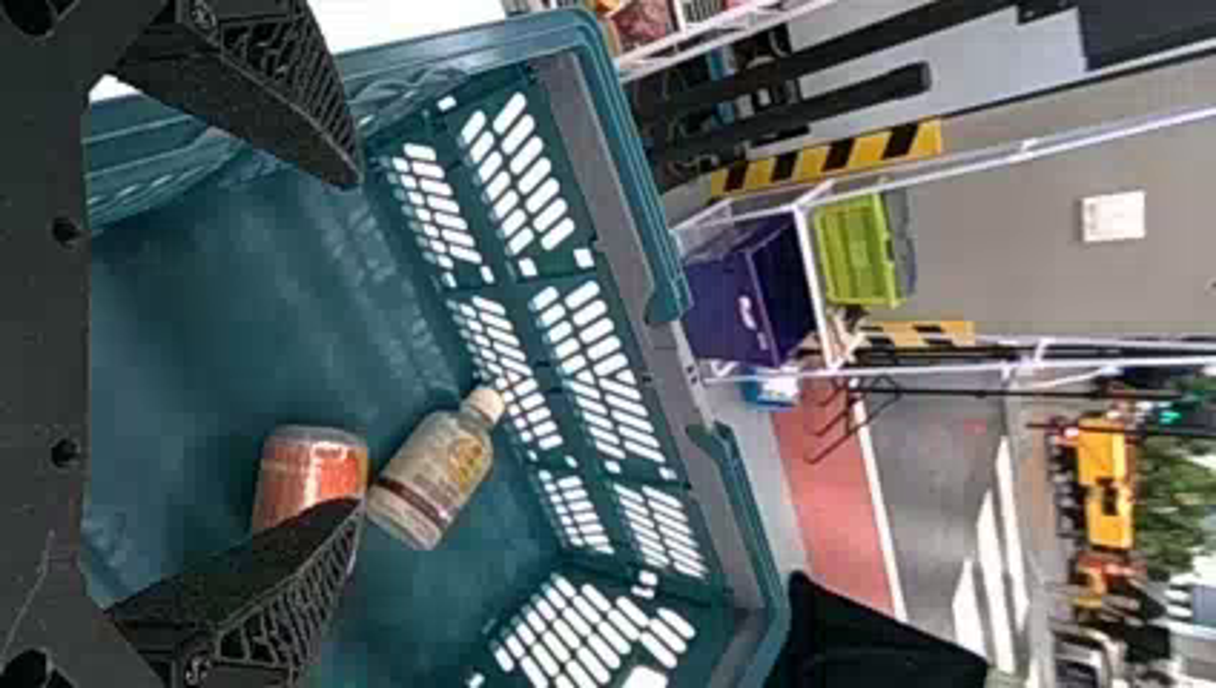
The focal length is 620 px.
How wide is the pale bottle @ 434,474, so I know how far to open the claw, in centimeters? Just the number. 6.6
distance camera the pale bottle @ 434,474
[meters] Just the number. 0.458
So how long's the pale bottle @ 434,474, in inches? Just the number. 5.4
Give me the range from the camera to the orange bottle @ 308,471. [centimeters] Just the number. 39.1
